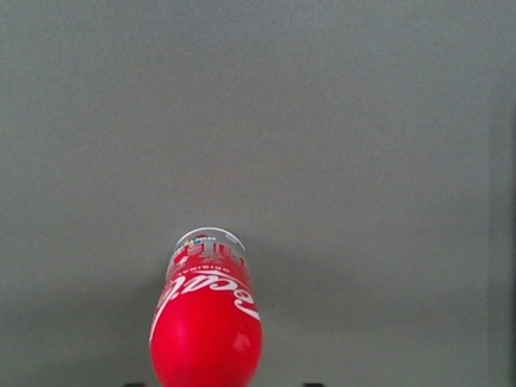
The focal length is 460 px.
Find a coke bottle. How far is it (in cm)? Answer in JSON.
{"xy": [206, 338], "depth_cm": 16.5}
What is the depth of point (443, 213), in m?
0.31
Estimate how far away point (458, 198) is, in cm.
30.8
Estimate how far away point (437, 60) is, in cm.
28.1
